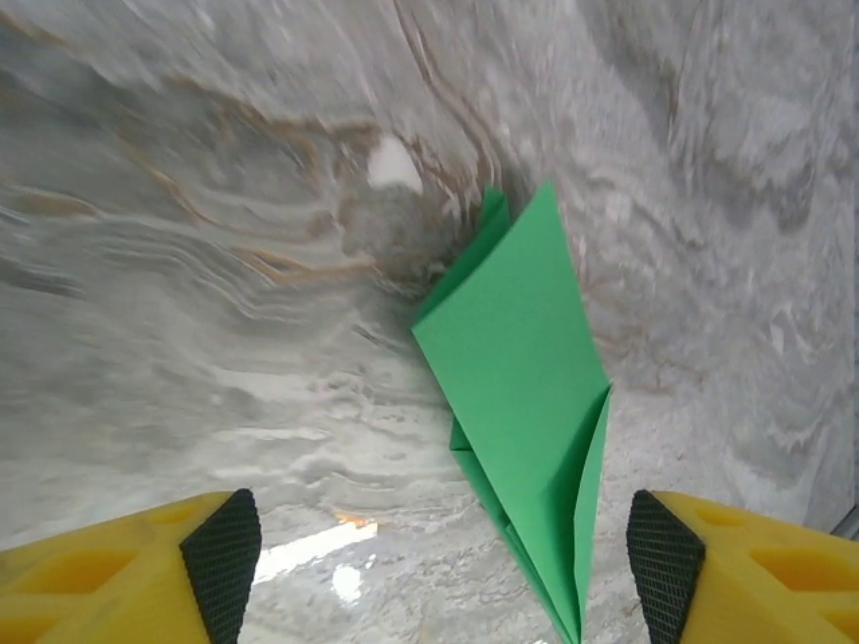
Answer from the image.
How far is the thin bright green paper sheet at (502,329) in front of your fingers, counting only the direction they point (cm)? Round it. 10
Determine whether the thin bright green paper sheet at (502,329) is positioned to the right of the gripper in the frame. yes
